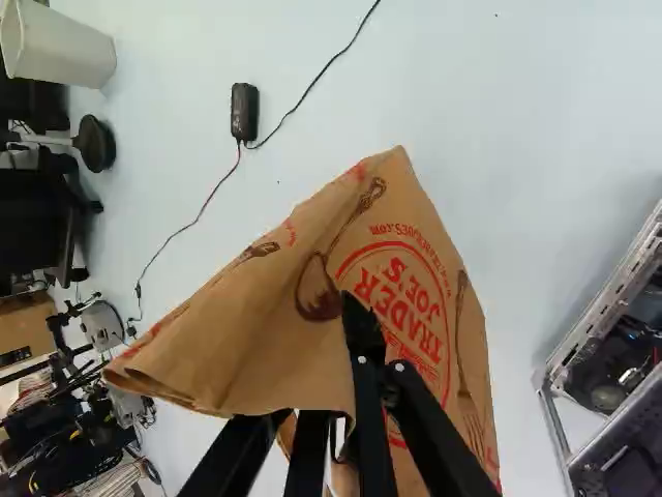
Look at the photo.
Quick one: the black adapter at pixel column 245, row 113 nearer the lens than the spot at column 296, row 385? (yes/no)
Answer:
No.
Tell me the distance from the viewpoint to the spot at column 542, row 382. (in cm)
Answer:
It's 55 centimetres away.
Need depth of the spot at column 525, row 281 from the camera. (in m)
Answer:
Approximately 0.61 metres.
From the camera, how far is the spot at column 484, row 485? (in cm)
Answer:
That's 8 centimetres.
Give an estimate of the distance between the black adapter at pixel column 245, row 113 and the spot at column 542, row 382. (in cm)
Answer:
roughly 116 centimetres
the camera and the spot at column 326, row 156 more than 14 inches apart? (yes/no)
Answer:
Yes.
